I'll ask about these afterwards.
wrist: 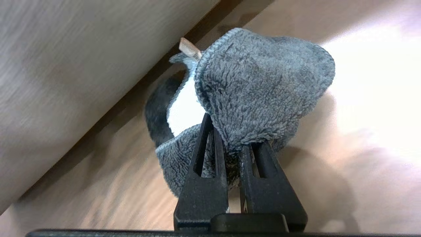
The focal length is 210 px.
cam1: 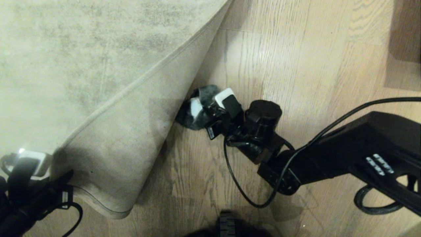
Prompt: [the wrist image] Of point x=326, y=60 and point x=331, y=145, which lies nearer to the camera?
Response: Pretty sure it's point x=326, y=60.

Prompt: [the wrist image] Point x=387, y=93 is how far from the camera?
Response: About 10.7 cm from the camera.

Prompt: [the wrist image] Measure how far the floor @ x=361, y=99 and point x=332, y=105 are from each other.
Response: The distance is about 1.5 cm.

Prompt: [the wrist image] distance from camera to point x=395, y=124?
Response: Somewhere near 10.7 cm.

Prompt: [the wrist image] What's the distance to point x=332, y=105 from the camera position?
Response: It's roughly 12.3 cm from the lens.

